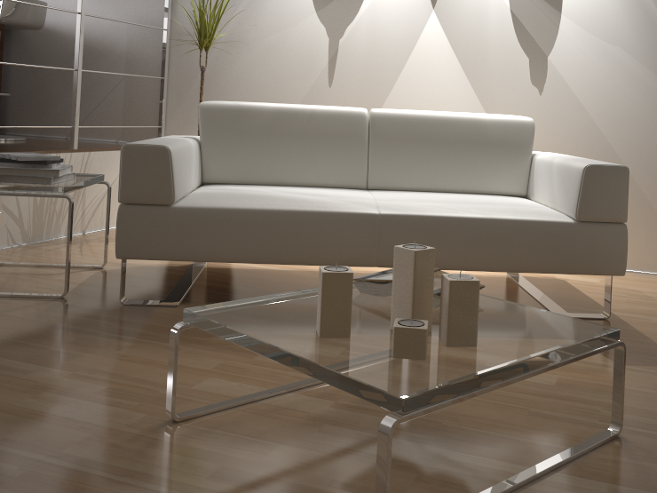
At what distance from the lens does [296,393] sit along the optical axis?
82.1 inches

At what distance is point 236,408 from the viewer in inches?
78.0

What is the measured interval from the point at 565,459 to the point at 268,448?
628 millimetres

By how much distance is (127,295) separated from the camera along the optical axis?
9.89ft

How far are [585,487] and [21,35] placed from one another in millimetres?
4785

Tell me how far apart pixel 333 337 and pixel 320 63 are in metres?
2.93

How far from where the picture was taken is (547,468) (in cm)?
169

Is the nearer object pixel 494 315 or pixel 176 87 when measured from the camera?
pixel 494 315

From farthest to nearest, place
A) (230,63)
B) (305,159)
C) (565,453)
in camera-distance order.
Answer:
1. (230,63)
2. (305,159)
3. (565,453)

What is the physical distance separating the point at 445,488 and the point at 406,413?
33 cm

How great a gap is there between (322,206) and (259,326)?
104cm

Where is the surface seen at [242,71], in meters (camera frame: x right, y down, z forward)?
(-0.51, -1.03, 4.55)

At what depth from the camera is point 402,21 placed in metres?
4.11

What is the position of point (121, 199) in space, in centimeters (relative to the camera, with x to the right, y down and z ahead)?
(-70, -16, 267)

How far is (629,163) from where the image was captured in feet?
12.3

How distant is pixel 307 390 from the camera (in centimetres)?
211

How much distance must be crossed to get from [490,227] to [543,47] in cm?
156

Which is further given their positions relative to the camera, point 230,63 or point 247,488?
point 230,63

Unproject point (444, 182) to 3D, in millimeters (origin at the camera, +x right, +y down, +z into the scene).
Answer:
(490, -268, 3285)

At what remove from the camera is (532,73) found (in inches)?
153

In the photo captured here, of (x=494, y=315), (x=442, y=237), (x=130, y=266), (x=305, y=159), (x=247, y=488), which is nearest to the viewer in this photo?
(x=247, y=488)

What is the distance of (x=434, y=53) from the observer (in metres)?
4.07

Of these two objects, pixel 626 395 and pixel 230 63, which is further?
pixel 230 63
